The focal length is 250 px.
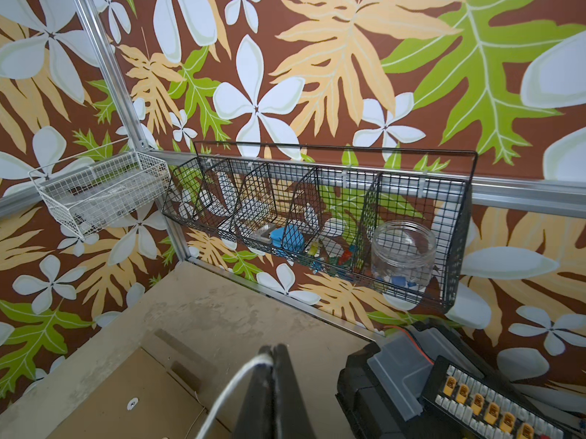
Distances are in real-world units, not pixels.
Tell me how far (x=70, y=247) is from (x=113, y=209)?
0.215 meters

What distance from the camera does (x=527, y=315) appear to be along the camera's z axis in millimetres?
447

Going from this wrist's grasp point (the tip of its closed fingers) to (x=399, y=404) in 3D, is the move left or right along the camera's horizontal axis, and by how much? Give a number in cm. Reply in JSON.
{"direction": "right", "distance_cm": 14.7}

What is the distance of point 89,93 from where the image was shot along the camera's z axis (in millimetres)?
612

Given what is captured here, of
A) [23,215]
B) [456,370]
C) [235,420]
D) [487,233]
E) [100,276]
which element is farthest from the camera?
[100,276]

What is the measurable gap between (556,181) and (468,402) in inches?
10.89

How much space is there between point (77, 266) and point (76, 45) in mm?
548

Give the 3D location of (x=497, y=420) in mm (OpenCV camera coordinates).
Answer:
(233, 216, 308)

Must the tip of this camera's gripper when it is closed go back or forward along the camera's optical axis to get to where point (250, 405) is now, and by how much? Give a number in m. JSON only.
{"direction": "back", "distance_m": 0.029}

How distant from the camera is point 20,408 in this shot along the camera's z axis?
528 mm

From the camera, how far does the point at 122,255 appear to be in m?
0.764

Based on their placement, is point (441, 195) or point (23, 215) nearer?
point (441, 195)

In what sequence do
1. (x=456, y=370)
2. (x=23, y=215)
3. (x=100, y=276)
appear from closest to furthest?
1. (x=456, y=370)
2. (x=23, y=215)
3. (x=100, y=276)

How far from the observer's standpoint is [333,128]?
0.438 metres

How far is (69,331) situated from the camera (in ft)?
2.171

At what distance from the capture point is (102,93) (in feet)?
2.095

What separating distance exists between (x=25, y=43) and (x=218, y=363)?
2.671 feet

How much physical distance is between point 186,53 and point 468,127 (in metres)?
0.528

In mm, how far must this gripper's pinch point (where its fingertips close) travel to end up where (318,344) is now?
572

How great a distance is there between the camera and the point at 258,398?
0.068 metres

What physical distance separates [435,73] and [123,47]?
2.309ft

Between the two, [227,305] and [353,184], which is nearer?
[353,184]

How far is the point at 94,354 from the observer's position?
2.065ft

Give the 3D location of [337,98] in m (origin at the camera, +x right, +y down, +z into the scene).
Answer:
(0.070, -0.184, 0.410)

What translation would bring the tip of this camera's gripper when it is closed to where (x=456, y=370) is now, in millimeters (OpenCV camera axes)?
(224, 137, 256)

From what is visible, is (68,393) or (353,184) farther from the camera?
(68,393)

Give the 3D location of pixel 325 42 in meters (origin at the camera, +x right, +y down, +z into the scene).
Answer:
(0.046, -0.249, 0.377)
